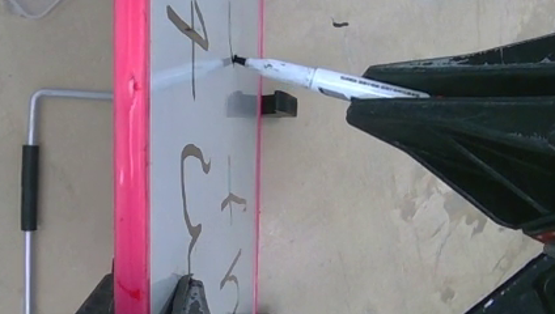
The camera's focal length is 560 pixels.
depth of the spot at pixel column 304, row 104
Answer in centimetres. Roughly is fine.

41 centimetres

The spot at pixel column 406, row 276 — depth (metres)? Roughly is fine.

0.46 metres

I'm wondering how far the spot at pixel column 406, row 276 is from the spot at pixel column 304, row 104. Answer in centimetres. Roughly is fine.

16 centimetres

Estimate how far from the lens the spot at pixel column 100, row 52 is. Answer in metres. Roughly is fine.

0.35 metres

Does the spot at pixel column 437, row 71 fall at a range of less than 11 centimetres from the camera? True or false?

false

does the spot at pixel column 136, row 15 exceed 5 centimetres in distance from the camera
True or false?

true

